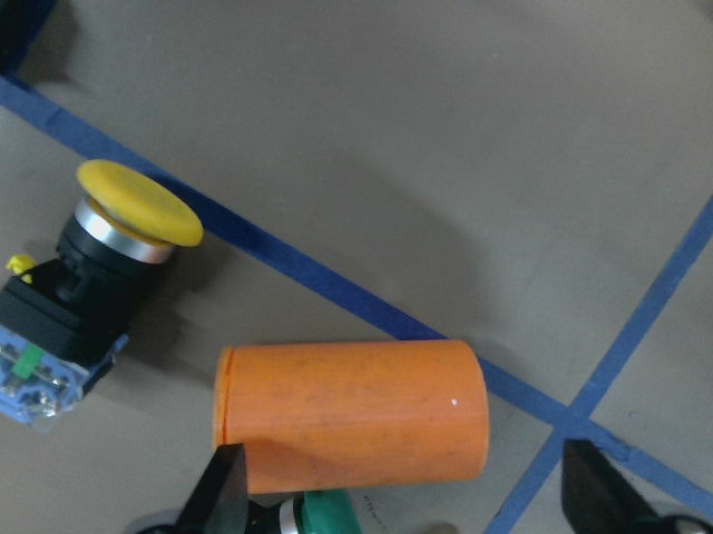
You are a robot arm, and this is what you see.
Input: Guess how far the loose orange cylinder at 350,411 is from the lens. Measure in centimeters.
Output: 15.1 centimeters
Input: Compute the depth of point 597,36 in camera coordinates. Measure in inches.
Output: 7.3 inches
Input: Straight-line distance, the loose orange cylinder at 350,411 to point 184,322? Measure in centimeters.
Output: 7.1 centimeters
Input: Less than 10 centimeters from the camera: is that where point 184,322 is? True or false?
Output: false
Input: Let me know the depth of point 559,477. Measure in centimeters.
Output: 21.1 centimeters
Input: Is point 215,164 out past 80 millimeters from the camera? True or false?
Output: true
